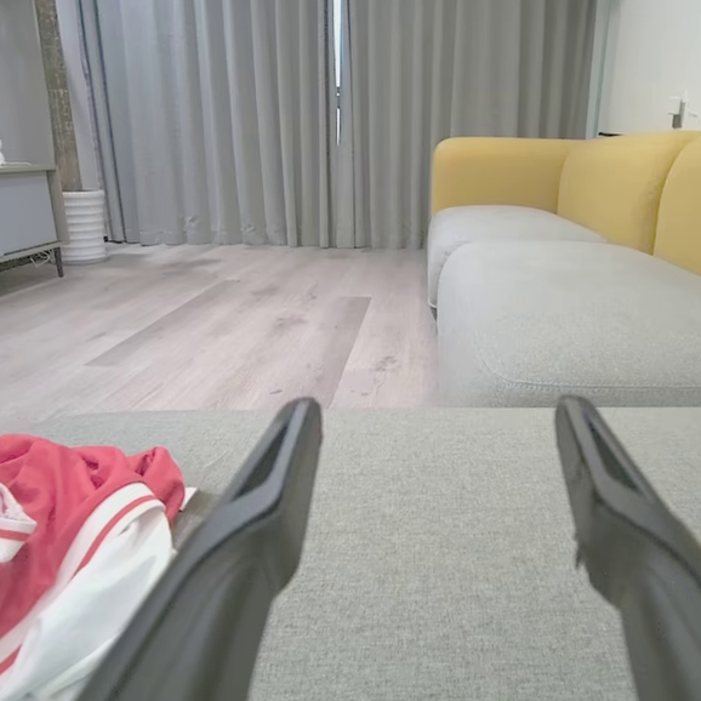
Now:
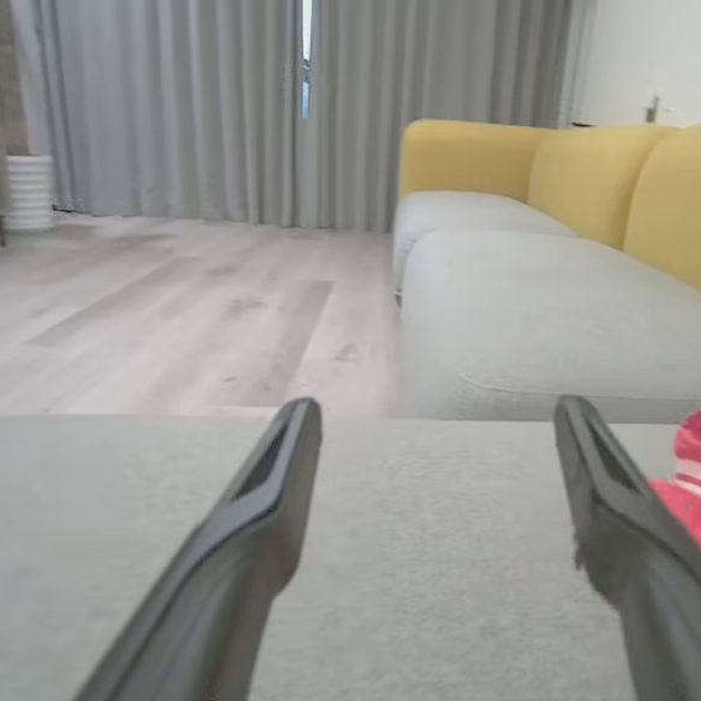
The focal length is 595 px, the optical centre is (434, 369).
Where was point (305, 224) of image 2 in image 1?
[341, 245]
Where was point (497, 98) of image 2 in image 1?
[525, 114]
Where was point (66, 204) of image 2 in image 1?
[116, 235]
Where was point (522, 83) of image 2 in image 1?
[548, 97]
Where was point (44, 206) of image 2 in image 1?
[97, 238]
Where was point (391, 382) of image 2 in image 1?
[429, 390]
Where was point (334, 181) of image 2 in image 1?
[368, 201]
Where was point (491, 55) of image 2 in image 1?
[517, 71]
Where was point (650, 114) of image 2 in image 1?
[676, 120]
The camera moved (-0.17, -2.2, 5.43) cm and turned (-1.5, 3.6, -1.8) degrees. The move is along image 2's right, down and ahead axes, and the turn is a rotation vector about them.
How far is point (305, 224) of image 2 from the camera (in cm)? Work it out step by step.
Same point in image 1: (341, 245)
Lens distortion: small
Corrected for the turn = (341, 245) rotated by (1.5, -3.6, 1.8) degrees = (306, 224)
Shift in x = 306 − 305 = 1 px, too small to triangulate
Estimated depth ≈ 357.1 cm
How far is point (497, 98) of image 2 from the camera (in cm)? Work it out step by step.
Same point in image 1: (525, 114)
Lens distortion: small
Corrected for the turn = (525, 114) rotated by (1.5, -3.6, 1.8) degrees = (496, 100)
Shift in y = 100 − 98 = 2 px, too small to triangulate
Estimated depth ≈ 341.9 cm
